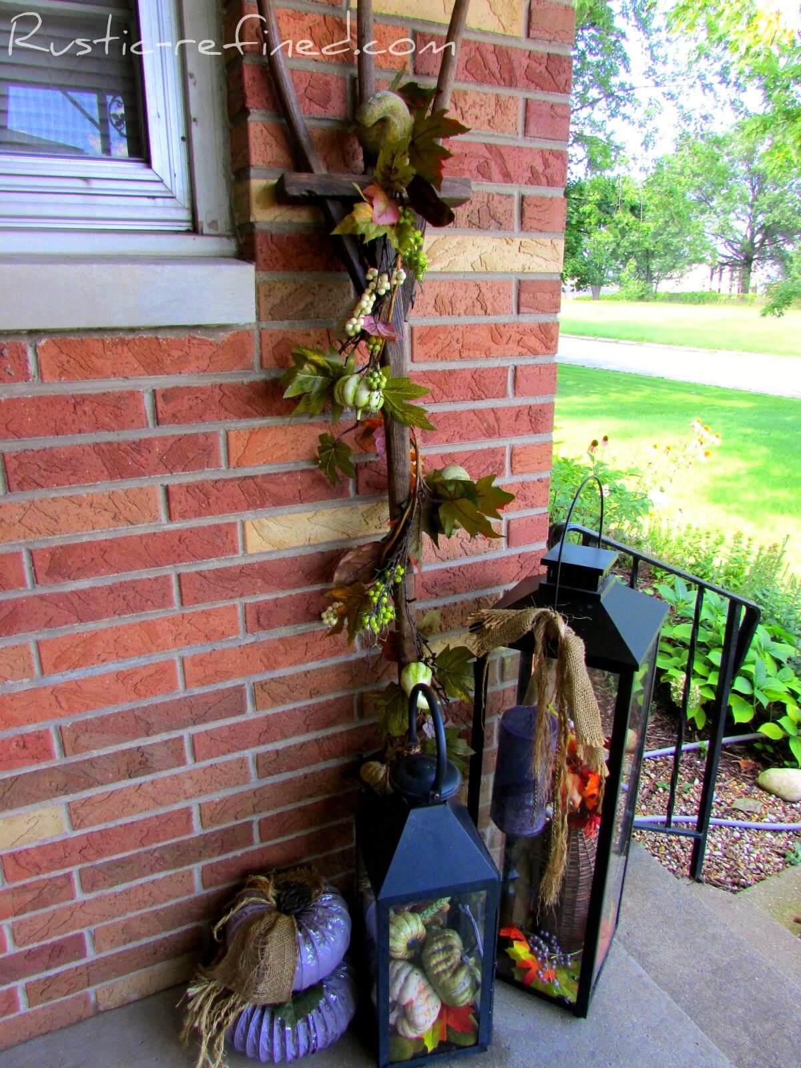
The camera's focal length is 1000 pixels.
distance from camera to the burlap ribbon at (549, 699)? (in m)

Approx. 1.302 m.

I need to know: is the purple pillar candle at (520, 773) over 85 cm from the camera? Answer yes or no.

Yes.

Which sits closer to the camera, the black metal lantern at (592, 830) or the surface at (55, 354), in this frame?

The surface at (55, 354).

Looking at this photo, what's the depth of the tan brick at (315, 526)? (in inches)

Approx. 53.3 in.

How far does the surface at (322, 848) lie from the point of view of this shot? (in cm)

Approx. 148.4 cm.

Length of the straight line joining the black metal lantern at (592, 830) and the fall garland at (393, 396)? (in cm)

Approx. 65.9 cm.

